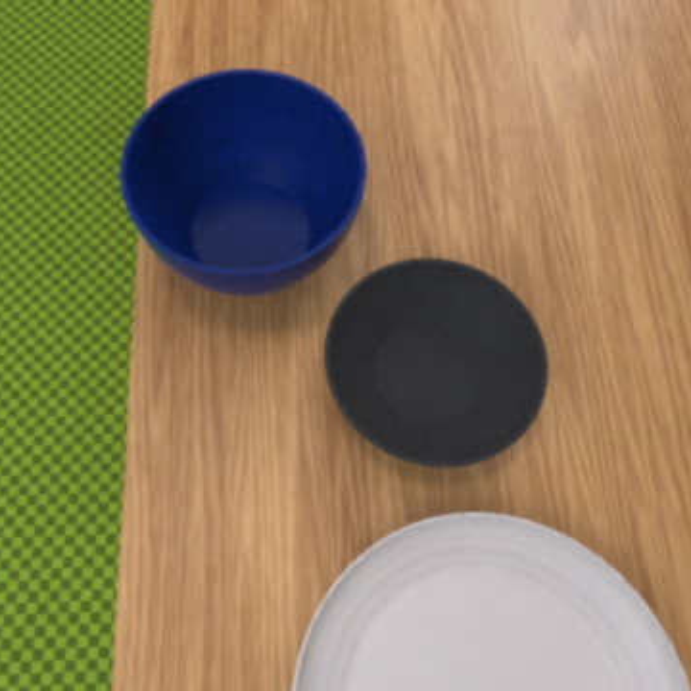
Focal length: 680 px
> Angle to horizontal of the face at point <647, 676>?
Approximately 22 deg
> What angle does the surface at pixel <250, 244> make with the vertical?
Approximately 90 deg
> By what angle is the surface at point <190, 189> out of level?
Approximately 53 deg
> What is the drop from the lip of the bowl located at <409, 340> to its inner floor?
Approximately 1.1 inches
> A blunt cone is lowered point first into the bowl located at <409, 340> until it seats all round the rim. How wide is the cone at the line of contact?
Approximately 4.9 inches
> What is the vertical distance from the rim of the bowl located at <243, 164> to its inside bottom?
Approximately 2.9 inches
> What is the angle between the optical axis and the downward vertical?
Approximately 22 deg
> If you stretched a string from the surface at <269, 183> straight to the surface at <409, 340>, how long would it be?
Approximately 5.9 inches
